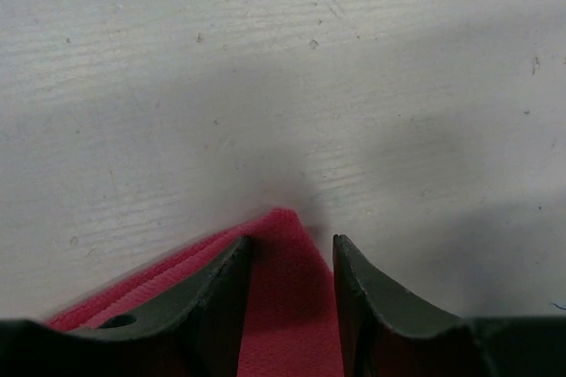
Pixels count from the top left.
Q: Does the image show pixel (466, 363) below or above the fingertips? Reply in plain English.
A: In the image, pixel (466, 363) is below the fingertips.
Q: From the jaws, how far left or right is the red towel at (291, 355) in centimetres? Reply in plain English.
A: 0.2 cm to the left or so.
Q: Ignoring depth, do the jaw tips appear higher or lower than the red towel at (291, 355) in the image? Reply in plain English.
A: The jaw tips are higher in the image.
